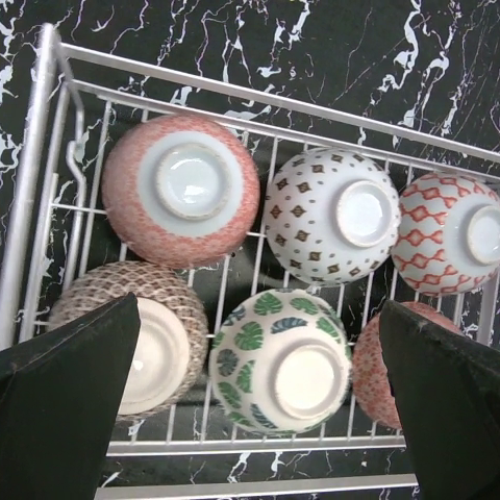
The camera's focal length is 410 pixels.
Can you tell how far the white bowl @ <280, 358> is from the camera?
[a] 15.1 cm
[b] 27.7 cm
[b] 27.7 cm
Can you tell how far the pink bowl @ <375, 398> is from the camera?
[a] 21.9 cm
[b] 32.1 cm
[b] 32.1 cm
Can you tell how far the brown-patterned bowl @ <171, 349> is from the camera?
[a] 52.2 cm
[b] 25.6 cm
[b] 25.6 cm
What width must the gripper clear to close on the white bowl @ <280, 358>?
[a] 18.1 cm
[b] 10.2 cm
[b] 10.2 cm
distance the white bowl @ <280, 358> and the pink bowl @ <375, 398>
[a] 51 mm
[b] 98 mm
[b] 98 mm
